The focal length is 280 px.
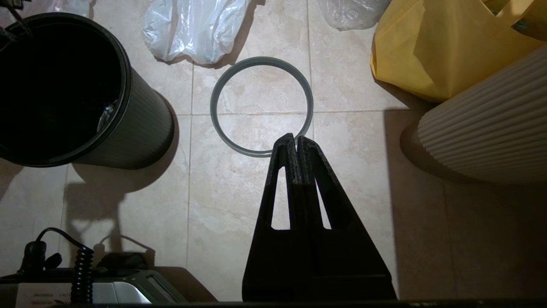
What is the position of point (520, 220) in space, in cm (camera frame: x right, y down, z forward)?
(58.5, 15.7, 63.7)

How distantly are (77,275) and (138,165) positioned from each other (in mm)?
297

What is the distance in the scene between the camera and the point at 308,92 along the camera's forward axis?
2.285ft

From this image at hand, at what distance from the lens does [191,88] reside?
0.703 meters

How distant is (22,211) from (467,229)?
1.071 meters

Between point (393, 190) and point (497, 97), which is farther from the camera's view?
point (393, 190)

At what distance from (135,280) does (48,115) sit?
0.360 metres

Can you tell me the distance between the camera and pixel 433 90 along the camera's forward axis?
569 millimetres

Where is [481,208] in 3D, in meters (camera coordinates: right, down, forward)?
(0.495, 0.131, 0.643)

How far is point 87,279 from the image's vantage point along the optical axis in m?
0.382

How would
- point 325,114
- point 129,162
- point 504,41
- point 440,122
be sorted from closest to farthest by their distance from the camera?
point 504,41, point 440,122, point 129,162, point 325,114

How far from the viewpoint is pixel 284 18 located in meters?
0.727

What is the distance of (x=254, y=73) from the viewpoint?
70.7 cm

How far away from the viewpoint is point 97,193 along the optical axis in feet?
2.187

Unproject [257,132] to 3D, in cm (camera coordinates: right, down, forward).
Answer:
(-4.3, -5.4, 68.5)

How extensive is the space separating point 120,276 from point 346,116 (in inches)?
22.45

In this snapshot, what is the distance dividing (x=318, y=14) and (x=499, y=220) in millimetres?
681

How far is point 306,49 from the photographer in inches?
28.13

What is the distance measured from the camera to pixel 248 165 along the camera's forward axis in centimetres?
67.2

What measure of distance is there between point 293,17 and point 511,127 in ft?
1.829

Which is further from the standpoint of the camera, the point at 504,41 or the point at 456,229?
the point at 456,229

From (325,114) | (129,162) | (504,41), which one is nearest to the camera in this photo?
(504,41)

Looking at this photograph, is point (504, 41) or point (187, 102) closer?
point (504, 41)
